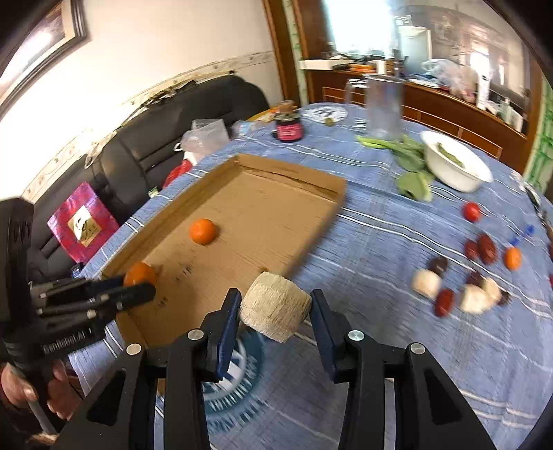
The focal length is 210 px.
(1) Work out how far the small jar at pixel 287,119 is from the camera's viewpoint. I need it in centimeters.
Solution: 38.6
(2) Jaw opening for the orange at pixel 202,232? I need it in centimeters.
Solution: 3.3
